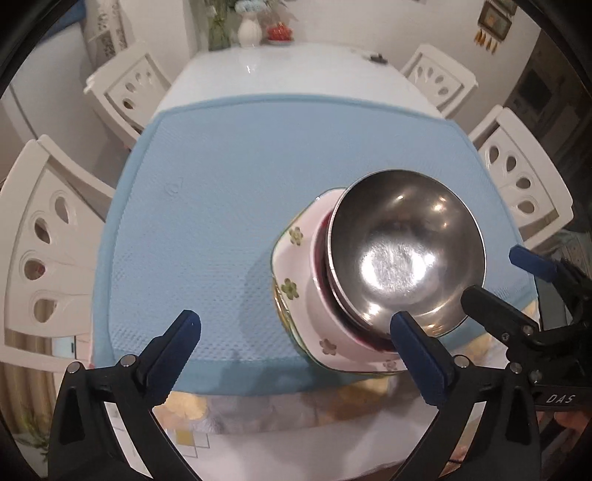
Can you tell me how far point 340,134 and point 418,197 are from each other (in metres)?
0.227

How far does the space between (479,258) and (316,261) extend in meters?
0.122

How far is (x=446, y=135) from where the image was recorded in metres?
0.390

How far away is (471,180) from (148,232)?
21.37 inches

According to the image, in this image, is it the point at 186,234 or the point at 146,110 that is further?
the point at 146,110

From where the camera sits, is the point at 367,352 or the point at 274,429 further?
the point at 274,429

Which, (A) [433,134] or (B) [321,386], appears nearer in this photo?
(B) [321,386]

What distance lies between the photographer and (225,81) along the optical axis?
0.420m

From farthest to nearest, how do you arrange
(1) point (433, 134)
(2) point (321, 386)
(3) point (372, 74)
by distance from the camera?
(3) point (372, 74) > (1) point (433, 134) > (2) point (321, 386)

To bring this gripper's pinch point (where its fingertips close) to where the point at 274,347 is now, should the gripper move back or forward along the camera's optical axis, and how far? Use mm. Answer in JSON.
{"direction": "forward", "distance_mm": 66}

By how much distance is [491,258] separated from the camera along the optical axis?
0.257 metres

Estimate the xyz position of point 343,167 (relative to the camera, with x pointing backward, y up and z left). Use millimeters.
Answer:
(-297, 108, -67)

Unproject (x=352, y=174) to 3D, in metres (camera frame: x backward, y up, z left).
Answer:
(-0.294, 0.098, -0.078)

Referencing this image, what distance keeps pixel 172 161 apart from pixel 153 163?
0.036m

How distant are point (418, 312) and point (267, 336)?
133mm

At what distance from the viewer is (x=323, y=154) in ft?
1.001

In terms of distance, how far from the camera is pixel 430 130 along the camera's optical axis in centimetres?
38.4

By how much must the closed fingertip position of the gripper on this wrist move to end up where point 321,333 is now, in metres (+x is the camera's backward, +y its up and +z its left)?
(-0.017, -0.025, -0.018)

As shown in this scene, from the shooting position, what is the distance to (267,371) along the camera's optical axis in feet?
0.616

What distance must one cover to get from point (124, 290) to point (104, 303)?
0.037m

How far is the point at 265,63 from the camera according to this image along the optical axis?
48.2 centimetres

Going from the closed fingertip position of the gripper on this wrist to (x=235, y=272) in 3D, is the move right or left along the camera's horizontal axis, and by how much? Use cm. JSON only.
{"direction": "left", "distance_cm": 6.0}

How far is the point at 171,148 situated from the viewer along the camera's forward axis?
0.965 feet

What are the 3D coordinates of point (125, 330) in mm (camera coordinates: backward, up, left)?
(-185, -93, 184)

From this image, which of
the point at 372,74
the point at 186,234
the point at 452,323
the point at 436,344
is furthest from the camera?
the point at 372,74

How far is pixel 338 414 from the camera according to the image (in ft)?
0.572

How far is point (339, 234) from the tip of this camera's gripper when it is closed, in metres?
0.057
